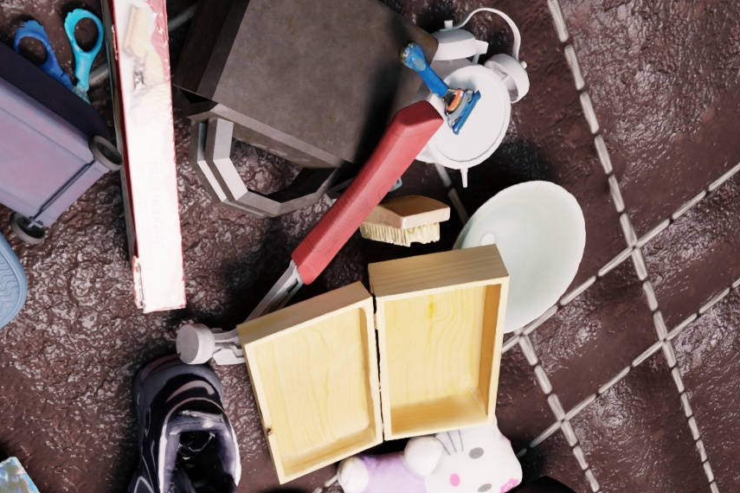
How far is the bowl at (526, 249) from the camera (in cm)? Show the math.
Edge pixels: (454, 249), (559, 185)
Actual span ≈ 12.9 cm
Apparent span = sqrt((559 - 454)^2 + (249 - 185)^2) = 123 px
Focal length ≈ 790 px
Distance = focal length * actual span / apparent span = 790 * 12.9 / 123 = 82.9 cm
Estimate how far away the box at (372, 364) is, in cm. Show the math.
Edge pixels: (250, 382), (506, 306)
Actual span ≈ 26.6 cm
Apparent span = sqrt((506 - 250)^2 + (382 - 306)^2) = 267 px
Distance = focal length * actual span / apparent span = 790 * 26.6 / 267 = 78.7 cm
